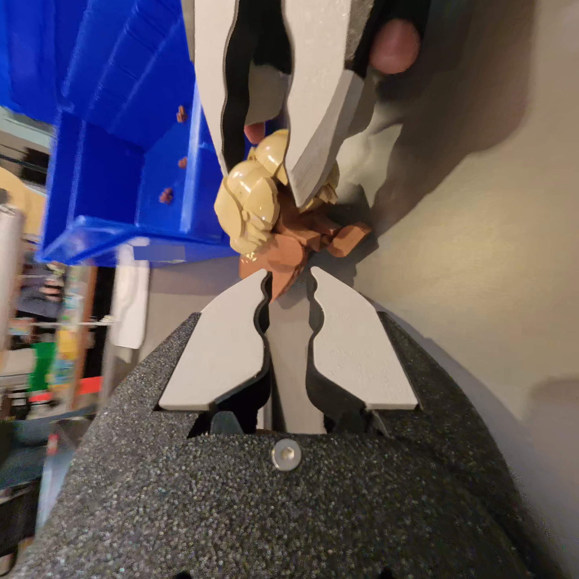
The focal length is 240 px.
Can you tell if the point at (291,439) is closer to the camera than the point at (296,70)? yes
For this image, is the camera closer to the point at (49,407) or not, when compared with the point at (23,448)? no
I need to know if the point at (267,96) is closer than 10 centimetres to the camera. no
